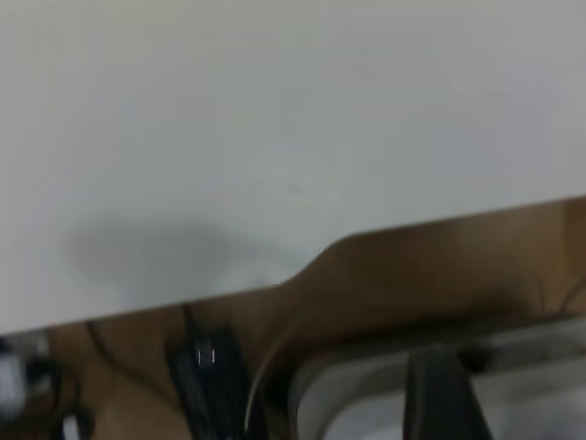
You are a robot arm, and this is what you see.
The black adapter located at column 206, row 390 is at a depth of 1169 mm.
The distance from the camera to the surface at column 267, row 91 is 459 mm.
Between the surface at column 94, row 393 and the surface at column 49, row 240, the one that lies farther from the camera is the surface at column 94, row 393.
